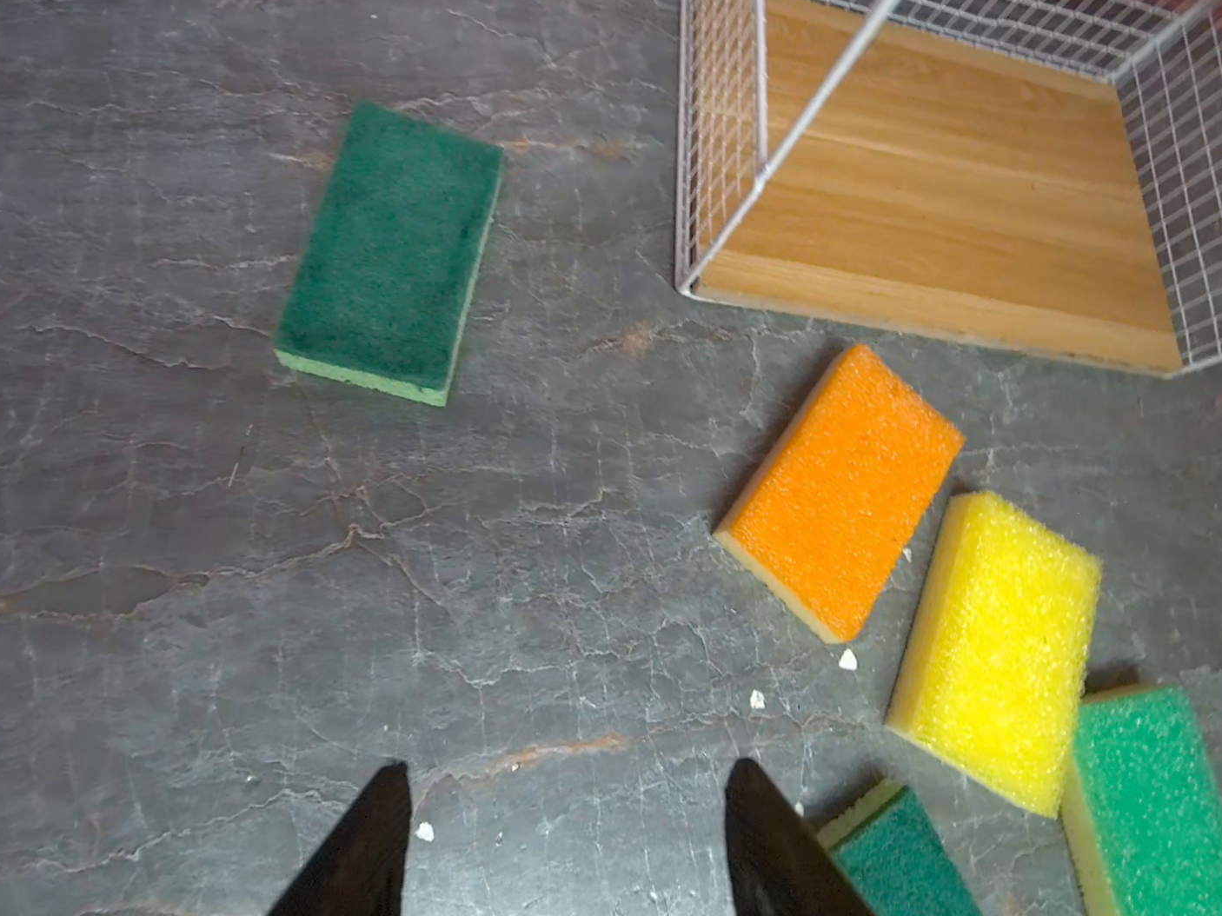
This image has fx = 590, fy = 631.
Question: gripper aperture needed for the orange sponge at pixel (x=820, y=523) (cm)?
Answer: 7.2

Question: gripper aperture needed for the yellow sponge at pixel (x=987, y=693) (cm)?
Answer: 7.6

Question: Along the viewing direction, how far away is the dark green rectangular foam sponge at pixel (x=883, y=846) (cm)?
Answer: 23.1

Question: Along whichever side is longest, how long is the yellow sponge at pixel (x=987, y=693) (cm)?
Answer: 11.4

